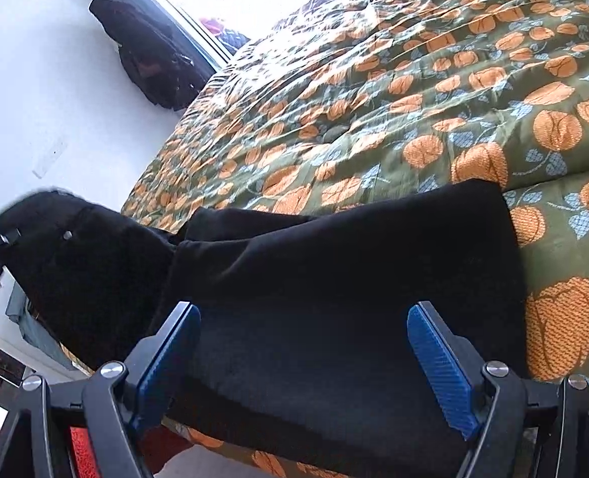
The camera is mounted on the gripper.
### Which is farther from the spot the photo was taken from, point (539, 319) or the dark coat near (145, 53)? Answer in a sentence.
That's the dark coat near (145, 53).

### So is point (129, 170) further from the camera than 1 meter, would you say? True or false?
True.

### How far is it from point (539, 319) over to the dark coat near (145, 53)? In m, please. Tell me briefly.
2.835 meters

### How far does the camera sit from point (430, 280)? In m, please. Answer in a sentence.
I'd estimate 0.167 meters.

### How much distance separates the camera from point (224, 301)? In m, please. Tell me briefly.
Approximately 0.265 meters.

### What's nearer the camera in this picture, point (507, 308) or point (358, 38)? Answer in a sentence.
Point (507, 308) is closer to the camera.

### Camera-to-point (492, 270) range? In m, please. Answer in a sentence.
It's roughly 0.143 meters from the lens.

